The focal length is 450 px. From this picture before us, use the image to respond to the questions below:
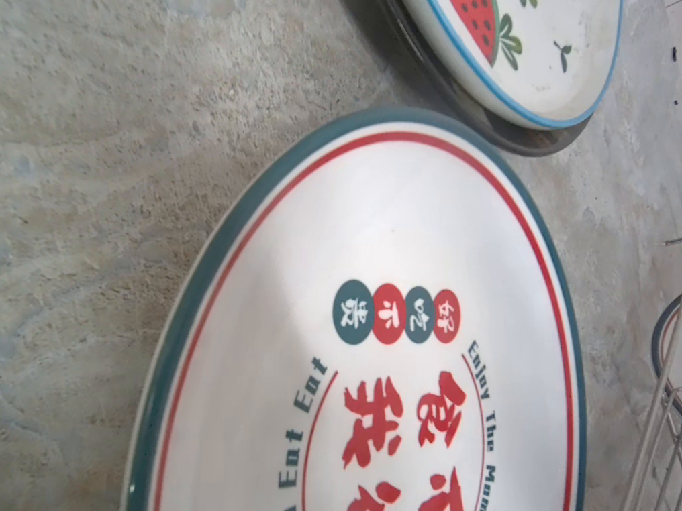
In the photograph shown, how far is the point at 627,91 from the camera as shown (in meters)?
0.387

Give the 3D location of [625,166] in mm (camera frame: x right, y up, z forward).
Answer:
(198, 56, 373)

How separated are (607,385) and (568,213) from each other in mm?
113

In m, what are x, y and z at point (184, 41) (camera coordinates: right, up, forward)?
(-0.047, 0.058, 0.132)

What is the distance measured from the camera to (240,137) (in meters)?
0.142

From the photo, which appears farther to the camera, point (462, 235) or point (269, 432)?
point (462, 235)

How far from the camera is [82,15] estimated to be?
0.112 metres

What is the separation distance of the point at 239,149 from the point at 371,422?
9.0 centimetres

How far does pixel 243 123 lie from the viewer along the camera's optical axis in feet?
0.469

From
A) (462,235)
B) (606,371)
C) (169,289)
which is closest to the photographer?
(169,289)

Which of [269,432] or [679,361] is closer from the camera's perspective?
[269,432]

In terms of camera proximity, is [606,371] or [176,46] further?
[606,371]

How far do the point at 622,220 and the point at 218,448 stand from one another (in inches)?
13.80

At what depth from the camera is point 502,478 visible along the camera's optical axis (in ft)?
0.625

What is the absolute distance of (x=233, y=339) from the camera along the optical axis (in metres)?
0.099

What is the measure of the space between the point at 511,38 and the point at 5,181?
8.26 inches

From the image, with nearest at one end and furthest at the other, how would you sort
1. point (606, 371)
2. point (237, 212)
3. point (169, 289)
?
point (237, 212) < point (169, 289) < point (606, 371)

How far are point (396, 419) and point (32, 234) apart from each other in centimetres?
11.9

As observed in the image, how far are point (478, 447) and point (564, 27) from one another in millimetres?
202

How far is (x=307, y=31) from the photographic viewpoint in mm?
166

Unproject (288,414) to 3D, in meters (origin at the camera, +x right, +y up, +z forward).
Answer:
(-0.015, -0.040, 0.116)

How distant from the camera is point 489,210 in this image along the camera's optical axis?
177 millimetres

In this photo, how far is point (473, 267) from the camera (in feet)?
0.594
